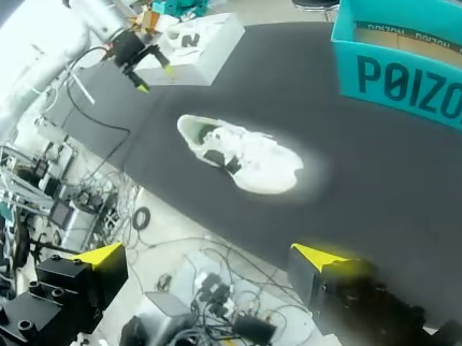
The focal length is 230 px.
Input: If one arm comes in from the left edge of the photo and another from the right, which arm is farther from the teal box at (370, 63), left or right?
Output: left
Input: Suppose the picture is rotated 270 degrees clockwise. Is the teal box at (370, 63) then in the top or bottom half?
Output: top
